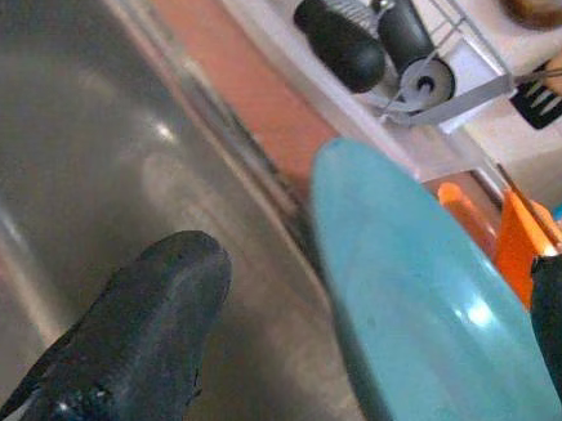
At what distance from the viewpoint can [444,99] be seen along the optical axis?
0.55m

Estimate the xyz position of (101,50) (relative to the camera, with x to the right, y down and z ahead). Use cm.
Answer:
(-8.8, -7.9, 26.9)

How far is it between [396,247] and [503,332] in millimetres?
79

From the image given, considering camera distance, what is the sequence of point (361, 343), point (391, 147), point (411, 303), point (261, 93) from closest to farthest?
point (361, 343) → point (411, 303) → point (261, 93) → point (391, 147)

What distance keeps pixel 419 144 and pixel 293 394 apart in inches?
15.29

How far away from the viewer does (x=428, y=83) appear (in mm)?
537

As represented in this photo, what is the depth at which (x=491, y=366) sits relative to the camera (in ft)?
0.83

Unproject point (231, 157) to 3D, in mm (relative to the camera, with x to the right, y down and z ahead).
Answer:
(-23, -24, 248)

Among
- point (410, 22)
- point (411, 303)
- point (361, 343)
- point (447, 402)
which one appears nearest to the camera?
point (361, 343)

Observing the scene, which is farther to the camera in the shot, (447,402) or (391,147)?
(391,147)

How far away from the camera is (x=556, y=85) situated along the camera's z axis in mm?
673

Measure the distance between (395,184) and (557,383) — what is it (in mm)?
179

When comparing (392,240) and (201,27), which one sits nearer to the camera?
(392,240)

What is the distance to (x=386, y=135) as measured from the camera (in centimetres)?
39.5

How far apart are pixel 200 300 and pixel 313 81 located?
0.31 metres

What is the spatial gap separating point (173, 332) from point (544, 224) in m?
0.38

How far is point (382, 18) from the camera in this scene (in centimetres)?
60.1

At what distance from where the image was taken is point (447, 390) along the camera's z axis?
0.21 m

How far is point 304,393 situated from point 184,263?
142 mm

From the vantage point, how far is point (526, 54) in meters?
0.73

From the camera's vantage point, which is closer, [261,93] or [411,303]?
[411,303]

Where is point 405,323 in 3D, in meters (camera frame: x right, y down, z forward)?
(0.054, 0.049, 0.223)

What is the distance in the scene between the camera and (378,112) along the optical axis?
1.419 feet
